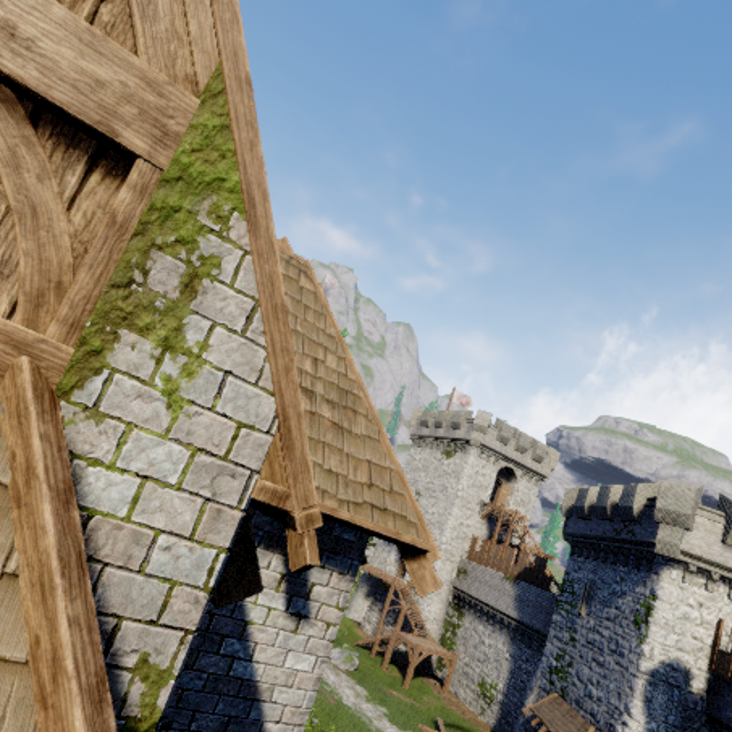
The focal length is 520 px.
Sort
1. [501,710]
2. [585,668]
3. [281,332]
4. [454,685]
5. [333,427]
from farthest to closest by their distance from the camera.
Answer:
1. [454,685]
2. [501,710]
3. [585,668]
4. [333,427]
5. [281,332]

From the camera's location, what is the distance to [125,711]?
2.04m

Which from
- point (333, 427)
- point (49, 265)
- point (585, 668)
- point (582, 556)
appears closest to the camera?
point (49, 265)

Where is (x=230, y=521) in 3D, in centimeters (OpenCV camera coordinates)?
(-63, 71, 231)

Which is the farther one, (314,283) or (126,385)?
(314,283)

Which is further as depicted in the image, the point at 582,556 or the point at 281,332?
the point at 582,556

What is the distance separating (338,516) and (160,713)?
3.26 meters

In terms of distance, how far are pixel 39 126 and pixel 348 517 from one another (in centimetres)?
433

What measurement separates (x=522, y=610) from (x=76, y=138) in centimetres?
4085

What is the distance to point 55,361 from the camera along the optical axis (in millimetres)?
2006

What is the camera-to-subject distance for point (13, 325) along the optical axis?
1.94 m

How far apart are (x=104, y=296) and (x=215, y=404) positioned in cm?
65

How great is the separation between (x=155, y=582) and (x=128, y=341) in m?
1.03

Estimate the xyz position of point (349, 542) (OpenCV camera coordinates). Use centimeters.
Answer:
(-20, 210, 603)

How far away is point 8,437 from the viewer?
181cm

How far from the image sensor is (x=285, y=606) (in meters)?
5.57

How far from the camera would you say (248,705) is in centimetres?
529

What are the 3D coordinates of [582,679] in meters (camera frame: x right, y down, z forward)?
(10.75, 15.71, 25.66)

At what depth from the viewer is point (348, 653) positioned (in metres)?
38.3

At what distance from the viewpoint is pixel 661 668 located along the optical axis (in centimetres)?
2181

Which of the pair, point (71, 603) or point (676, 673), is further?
point (676, 673)

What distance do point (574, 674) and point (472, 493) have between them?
22.0 metres

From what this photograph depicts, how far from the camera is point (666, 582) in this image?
2282 cm
